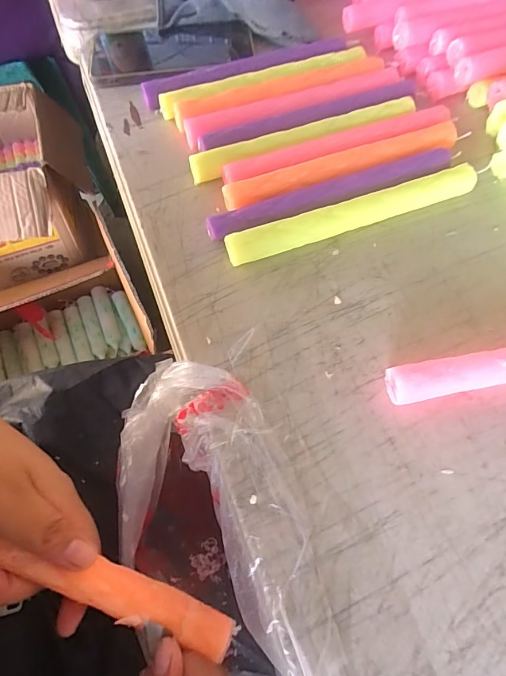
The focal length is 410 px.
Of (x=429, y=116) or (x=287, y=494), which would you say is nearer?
(x=287, y=494)

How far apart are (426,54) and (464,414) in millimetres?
339

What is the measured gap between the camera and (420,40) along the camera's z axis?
38.0 centimetres

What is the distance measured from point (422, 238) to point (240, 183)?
142 millimetres

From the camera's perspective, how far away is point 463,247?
0.995 feet

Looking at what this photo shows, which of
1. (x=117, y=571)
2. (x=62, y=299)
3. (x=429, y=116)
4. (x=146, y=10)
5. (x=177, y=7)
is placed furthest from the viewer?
(x=62, y=299)

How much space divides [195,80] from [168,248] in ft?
0.568

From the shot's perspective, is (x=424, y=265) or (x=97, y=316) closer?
(x=424, y=265)

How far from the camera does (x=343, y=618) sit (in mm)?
201

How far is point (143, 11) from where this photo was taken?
0.455 meters

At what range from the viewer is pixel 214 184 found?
0.335 meters

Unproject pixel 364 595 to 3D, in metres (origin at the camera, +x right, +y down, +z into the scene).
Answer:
(0.055, 0.128, 0.205)

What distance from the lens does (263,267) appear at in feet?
0.975

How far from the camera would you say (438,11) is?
38.1 centimetres

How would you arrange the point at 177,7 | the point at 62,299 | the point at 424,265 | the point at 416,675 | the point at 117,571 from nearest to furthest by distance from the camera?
the point at 416,675 < the point at 117,571 < the point at 424,265 < the point at 177,7 < the point at 62,299

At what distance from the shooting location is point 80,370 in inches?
15.72

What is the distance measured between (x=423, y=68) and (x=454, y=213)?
0.167 metres

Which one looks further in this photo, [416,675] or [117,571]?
[117,571]

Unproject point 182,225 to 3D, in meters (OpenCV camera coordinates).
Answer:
(-0.055, -0.087, 0.320)

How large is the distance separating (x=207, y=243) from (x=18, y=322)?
0.730m

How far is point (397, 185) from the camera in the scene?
0.311 meters

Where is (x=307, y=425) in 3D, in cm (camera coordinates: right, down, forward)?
(3.2, 5.2, 24.4)

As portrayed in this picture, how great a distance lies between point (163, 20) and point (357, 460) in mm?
462
